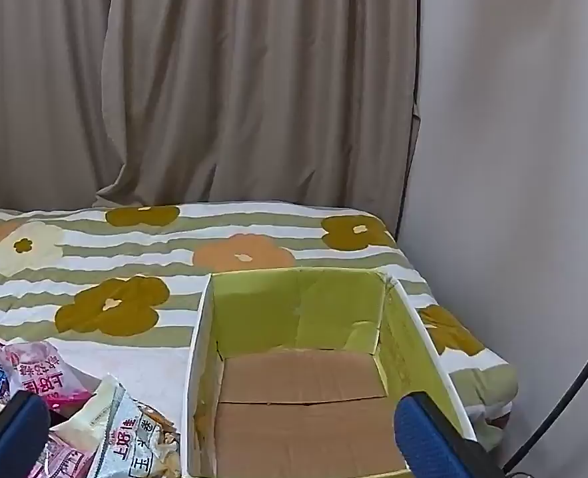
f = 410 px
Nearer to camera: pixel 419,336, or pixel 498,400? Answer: Pixel 419,336
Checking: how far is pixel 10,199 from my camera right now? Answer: 60.1 inches
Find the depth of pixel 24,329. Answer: 31.2 inches
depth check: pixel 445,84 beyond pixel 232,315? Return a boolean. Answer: True
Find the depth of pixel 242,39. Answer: 53.5 inches
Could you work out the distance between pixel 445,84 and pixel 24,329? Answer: 57.6 inches
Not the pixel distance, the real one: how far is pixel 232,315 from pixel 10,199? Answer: 62.1 inches
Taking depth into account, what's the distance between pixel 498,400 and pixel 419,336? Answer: 14.3 inches
